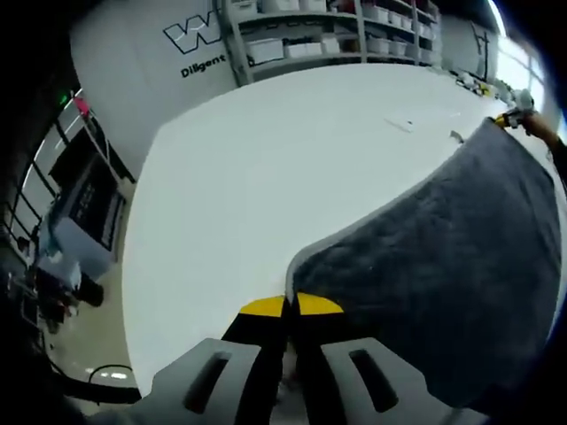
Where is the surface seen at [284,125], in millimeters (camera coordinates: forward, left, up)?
(287, 3, 140)

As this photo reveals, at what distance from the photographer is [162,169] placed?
0.949 feet

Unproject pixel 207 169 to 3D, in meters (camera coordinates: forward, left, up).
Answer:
(0.247, 0.113, 0.059)

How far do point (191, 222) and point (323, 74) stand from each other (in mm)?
634

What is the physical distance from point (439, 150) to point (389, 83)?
1.261ft

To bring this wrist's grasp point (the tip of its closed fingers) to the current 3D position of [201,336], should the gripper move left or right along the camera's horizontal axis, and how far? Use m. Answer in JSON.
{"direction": "left", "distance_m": 0.064}

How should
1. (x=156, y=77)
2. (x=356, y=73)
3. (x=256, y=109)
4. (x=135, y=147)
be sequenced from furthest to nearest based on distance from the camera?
(x=135, y=147) > (x=156, y=77) > (x=356, y=73) > (x=256, y=109)

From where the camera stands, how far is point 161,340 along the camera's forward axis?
0.356ft

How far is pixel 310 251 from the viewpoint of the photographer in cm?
13.8

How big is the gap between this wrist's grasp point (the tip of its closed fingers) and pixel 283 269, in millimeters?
16

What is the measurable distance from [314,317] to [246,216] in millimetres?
122

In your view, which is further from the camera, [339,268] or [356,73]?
[356,73]

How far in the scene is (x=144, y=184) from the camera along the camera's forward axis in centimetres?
27.4

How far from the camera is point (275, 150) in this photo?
242 mm

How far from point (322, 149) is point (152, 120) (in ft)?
7.39

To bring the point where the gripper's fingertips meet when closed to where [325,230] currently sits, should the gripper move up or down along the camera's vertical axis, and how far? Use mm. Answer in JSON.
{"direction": "up", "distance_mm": 34}

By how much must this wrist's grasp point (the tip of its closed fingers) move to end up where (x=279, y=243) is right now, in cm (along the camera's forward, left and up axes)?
(3.0, 0.4, 2.3)

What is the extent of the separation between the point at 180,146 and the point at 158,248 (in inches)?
9.95

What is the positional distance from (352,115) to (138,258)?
1.257 ft

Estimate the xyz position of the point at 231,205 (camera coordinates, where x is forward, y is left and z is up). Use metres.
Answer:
(0.193, 0.058, 0.005)

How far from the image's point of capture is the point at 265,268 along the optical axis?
14.2 centimetres

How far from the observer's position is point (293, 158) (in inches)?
8.79

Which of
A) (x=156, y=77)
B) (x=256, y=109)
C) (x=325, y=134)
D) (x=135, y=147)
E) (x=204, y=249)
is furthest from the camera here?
(x=135, y=147)

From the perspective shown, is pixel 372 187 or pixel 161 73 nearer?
pixel 372 187

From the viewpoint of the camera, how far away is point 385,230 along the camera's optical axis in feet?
0.44

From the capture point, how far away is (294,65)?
187.7 cm
